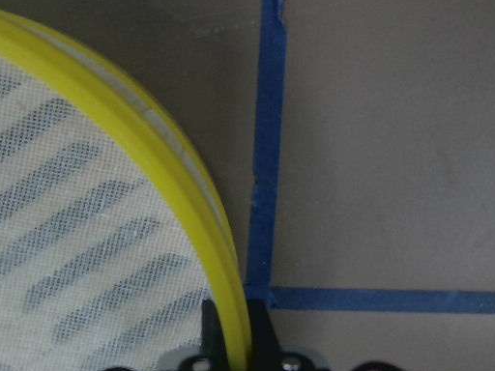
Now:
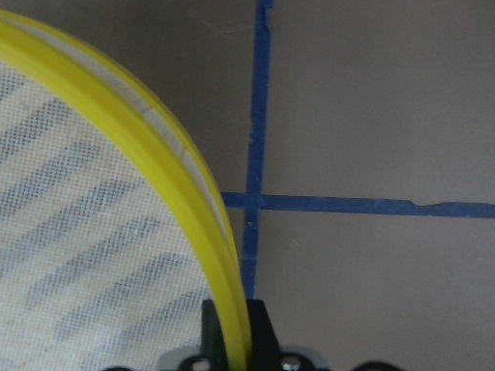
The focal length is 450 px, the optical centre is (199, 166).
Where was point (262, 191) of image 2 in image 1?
[273, 284]
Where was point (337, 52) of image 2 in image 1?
[395, 62]
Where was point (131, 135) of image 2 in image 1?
moved
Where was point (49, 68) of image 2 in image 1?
moved
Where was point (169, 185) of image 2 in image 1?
moved
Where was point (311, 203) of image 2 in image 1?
[351, 300]
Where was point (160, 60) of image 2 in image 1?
hidden
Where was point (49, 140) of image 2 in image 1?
moved
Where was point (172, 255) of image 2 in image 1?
moved
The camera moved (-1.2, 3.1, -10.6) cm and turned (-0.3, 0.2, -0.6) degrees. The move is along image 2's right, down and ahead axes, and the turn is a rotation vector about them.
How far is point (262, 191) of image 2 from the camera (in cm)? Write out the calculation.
Match in image 1: (273, 284)
Lens distortion: small
Without the rotation = (273, 284) rotated by (0.3, -0.2, 0.6) degrees = (270, 282)
Parallax in y = 282 − 191 = 91 px
Pixels from centre = 282 − 166 = 116 px
Depth = (focal length × move down − pixels from centre × move ahead) / parallax = (450 × 3.1 − 116 × (-10.6)) / 91 = (1395 − (-1229.6)) / 91 = 2624.6 / 91 = 28.8 cm
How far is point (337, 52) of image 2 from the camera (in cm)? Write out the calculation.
Match in image 1: (395, 62)
Lens distortion: small
Without the rotation = (395, 62) rotated by (0.3, -0.2, 0.6) degrees = (394, 62)
Parallax in x = 394 − 337 = 57 px
Pixels from centre = 394 − 199 = 195 px
Depth = (focal length × move right − pixels from centre × move ahead) / parallax = (450 × (-1.2) − 195 × (-10.6)) / 57 = (-540 − (-2067)) / 57 = 1527 / 57 = 26.8 cm
